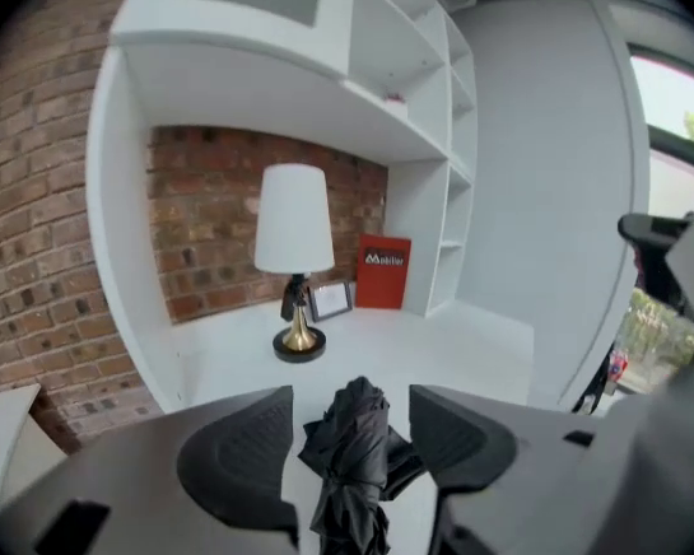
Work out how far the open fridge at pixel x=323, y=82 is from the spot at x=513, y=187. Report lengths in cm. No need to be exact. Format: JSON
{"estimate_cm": null}

Camera-to-spot at x=484, y=214 range in cm? No need to be exact. Format: JSON
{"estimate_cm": 68}

If I'm looking through this camera, how far away is the spot at x=432, y=312 in cm? No need to be exact. Format: JSON
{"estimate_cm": 67}

Where in the image do you see a desk, and how far from the camera (in cm)? Format: JSON
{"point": [480, 337], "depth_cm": 52}

